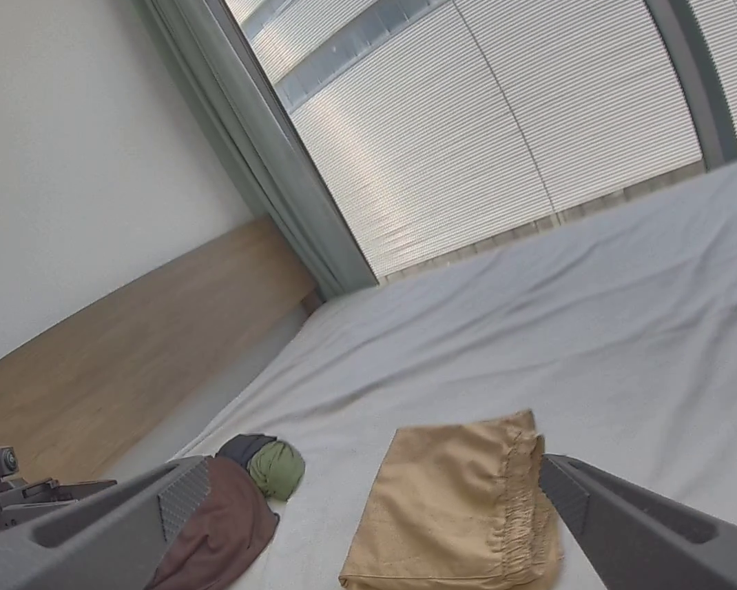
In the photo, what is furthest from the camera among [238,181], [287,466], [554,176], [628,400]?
[238,181]

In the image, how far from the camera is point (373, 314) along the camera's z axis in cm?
116.7

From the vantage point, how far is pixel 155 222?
45.41 inches

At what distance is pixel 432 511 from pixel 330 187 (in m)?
1.33

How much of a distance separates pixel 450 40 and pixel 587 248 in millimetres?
827

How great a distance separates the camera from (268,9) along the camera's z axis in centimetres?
121.2

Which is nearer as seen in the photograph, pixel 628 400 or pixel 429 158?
pixel 628 400

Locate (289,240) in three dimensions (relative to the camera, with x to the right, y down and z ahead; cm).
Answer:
(-34.0, -23.2, 150.9)

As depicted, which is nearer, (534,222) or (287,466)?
(287,466)

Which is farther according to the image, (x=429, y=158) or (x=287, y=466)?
(x=429, y=158)

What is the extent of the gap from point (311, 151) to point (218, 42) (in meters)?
0.61

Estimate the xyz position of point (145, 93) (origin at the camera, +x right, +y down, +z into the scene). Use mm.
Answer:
(-938, -834, 1215)

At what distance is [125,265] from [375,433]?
96.9cm

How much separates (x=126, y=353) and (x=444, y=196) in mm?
1193

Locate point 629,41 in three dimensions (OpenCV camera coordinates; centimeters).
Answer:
(82.7, -79.3, 80.5)

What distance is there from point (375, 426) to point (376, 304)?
0.66m

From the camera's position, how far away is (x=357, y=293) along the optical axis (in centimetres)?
147.2

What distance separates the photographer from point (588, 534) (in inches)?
2.71

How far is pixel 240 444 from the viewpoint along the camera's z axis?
2.268ft

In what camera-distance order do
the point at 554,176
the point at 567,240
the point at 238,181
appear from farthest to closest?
the point at 238,181 → the point at 554,176 → the point at 567,240

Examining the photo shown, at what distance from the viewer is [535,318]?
0.67 metres

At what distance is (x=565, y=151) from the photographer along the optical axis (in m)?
1.06

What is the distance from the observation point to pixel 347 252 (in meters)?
1.47
